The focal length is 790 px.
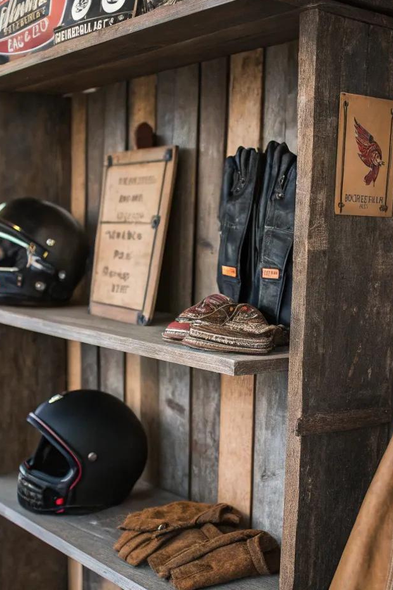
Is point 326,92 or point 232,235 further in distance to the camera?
point 232,235

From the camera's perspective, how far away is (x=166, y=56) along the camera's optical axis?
1812mm

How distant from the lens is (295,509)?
1.37 m

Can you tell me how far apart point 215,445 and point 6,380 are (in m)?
0.76

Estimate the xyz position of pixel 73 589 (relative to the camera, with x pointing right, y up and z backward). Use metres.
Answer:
(-0.40, -0.95, -2.50)

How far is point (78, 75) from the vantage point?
6.68 ft

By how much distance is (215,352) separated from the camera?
1.41 meters

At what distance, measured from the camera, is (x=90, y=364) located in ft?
7.90

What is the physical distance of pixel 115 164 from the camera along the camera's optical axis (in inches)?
83.8

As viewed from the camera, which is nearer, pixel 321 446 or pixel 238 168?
pixel 321 446

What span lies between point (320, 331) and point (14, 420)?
133 centimetres

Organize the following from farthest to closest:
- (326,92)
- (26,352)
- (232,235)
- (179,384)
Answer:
(26,352)
(179,384)
(232,235)
(326,92)

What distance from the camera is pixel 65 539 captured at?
1.82 metres

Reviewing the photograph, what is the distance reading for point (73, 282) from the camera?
7.34 feet

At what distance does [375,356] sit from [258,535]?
490mm

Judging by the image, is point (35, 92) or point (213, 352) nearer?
point (213, 352)

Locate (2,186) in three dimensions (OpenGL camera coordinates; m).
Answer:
(-0.57, 0.32, -2.33)

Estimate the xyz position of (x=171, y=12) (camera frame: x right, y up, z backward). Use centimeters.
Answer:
(-4, 47, -135)

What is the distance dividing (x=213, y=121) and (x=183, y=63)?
164 mm

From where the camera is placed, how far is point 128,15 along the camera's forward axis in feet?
5.21

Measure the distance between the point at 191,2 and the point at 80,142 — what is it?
114cm

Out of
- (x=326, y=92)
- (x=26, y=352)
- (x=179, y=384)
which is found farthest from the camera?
(x=26, y=352)

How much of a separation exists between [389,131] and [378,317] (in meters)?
0.34
